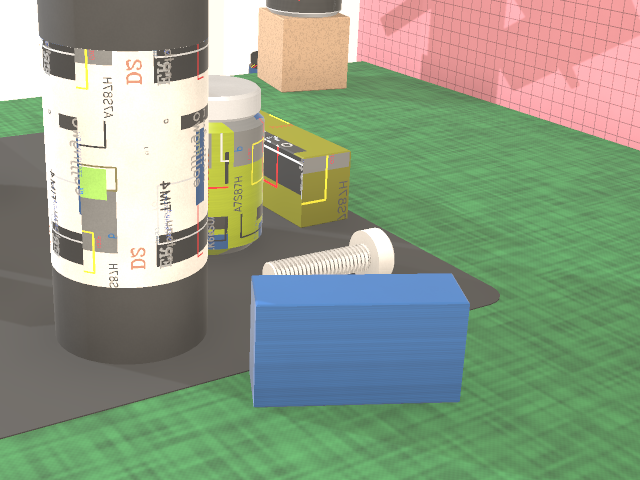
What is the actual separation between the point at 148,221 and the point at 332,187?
0.223m

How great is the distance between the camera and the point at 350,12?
11.255ft

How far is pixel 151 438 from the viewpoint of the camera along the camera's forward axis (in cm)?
44.4

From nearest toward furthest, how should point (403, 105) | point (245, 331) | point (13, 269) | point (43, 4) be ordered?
1. point (43, 4)
2. point (245, 331)
3. point (13, 269)
4. point (403, 105)

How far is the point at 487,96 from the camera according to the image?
1.020m

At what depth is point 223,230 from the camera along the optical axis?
0.620 meters

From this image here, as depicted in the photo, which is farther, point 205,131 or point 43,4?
point 205,131

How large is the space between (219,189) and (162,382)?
0.156m

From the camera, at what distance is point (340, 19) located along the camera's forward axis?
3.326 ft

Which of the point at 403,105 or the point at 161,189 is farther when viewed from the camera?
the point at 403,105

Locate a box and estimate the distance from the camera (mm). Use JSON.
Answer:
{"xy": [303, 51], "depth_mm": 1010}

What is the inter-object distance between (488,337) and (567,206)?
22.8 cm

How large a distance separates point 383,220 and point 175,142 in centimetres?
25.5

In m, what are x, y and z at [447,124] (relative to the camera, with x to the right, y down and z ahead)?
(0.113, -0.103, 0.934)

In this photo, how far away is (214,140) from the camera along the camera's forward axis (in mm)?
598

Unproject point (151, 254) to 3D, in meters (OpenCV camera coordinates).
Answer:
(-0.077, 0.007, 0.483)

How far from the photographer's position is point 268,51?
1035 mm

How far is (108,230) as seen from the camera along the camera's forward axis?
47.5 centimetres

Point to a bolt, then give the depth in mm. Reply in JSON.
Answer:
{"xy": [351, 259], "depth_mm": 586}
